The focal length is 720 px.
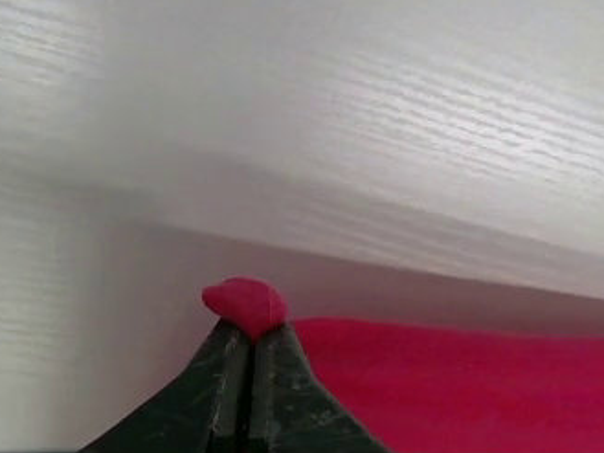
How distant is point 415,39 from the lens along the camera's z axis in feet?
0.634

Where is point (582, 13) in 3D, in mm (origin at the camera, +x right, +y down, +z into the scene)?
(77, -59, 201)

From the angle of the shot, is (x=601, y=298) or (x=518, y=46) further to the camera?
(x=601, y=298)

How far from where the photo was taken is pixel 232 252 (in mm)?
198

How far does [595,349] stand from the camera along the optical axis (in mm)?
224

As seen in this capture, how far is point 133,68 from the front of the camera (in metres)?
0.180

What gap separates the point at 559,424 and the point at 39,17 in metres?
0.195

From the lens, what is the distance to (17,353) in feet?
0.632

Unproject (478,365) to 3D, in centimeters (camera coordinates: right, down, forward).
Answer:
(5.4, 4.3, 21.8)

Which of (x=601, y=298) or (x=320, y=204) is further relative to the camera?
(x=601, y=298)

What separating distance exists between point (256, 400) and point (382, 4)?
4.94 inches

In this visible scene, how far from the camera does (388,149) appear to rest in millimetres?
200

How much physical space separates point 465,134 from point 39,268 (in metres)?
0.122

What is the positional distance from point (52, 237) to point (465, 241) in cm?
11.6

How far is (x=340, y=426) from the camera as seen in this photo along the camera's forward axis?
0.287 feet

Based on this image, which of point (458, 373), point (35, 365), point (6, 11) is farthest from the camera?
point (458, 373)

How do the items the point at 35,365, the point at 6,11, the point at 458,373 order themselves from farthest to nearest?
the point at 458,373 > the point at 35,365 > the point at 6,11

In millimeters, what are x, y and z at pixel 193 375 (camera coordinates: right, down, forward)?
(-16, 22, 107)

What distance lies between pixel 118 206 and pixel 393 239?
0.078 m

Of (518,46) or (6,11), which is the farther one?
(518,46)

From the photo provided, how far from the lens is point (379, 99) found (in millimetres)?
195

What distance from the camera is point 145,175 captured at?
0.615 ft
